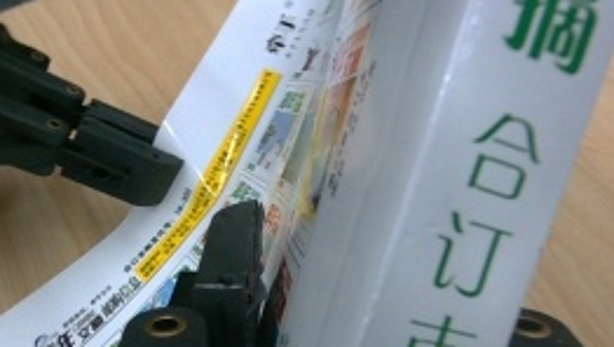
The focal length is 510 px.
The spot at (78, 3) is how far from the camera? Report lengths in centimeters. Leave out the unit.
34.1
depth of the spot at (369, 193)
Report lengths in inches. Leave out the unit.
2.4
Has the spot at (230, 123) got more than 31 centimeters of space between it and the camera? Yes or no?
no
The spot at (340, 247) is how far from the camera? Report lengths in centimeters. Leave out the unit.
6.6
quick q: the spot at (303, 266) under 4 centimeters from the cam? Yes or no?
no
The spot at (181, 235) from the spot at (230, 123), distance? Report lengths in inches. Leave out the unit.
1.9
